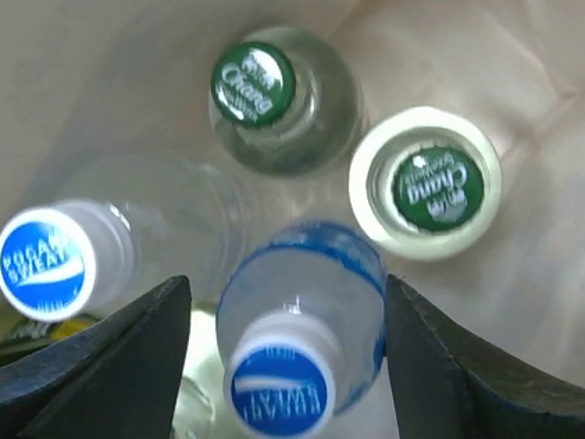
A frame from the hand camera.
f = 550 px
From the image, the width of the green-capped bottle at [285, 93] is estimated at 5.8cm.
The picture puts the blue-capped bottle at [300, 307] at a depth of 15.8cm.
